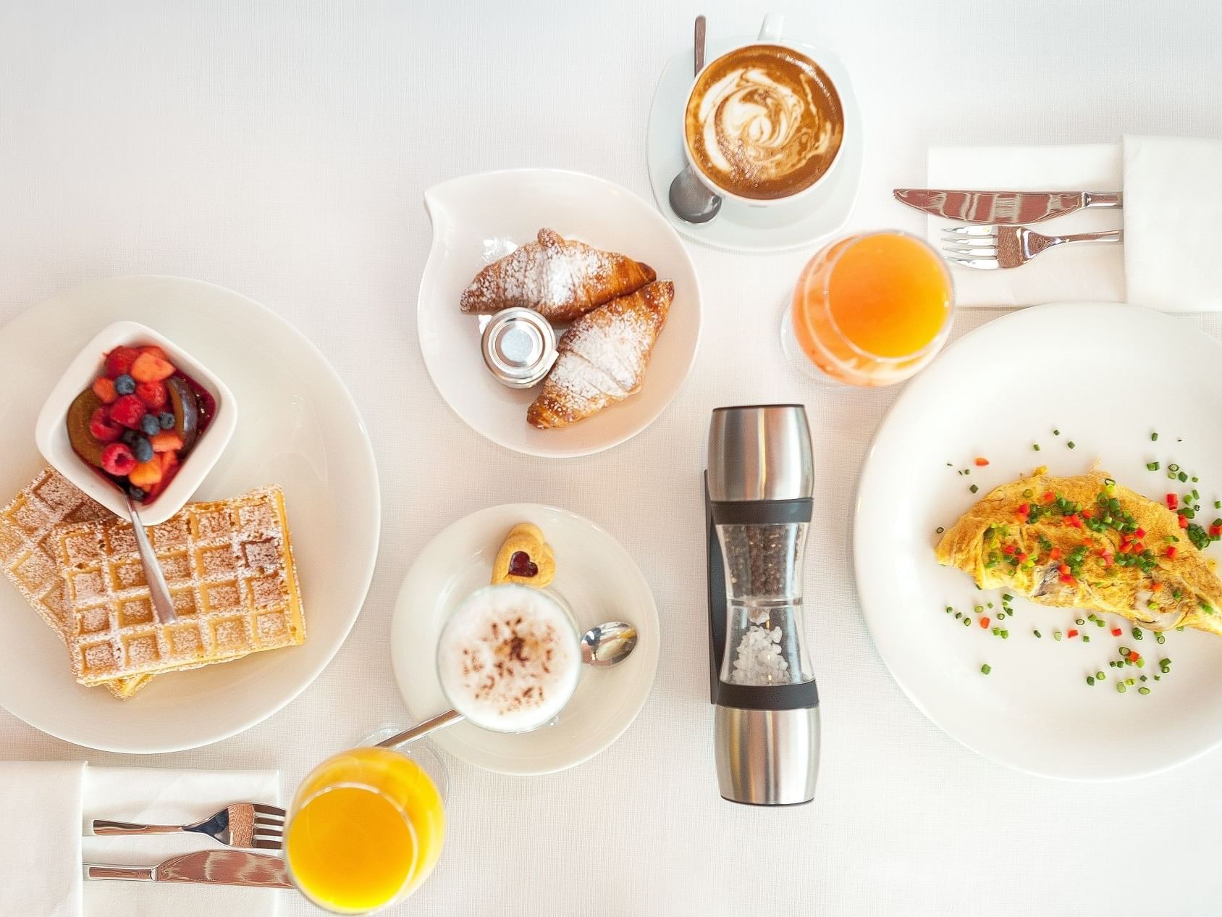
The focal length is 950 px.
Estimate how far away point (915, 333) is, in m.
0.503
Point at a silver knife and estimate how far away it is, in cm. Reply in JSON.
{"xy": [1005, 203], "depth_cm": 54.7}
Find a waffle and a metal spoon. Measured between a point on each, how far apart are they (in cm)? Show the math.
Waffle: pixel (199, 579), depth ≈ 52.0 cm
Metal spoon: pixel (593, 655), depth ≈ 52.7 cm
Difference across the image ≈ 22.0 cm
Depth difference = 52.7 - 52.0 = 0.7 cm
Total distance = sqrt(difference across the image^2 + depth difference^2) = sqrt(22.0^2 + 0.7^2) = 22.0 cm
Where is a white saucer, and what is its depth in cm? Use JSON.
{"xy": [589, 603], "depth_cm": 54.3}
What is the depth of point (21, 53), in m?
0.559
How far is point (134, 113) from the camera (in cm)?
56.1
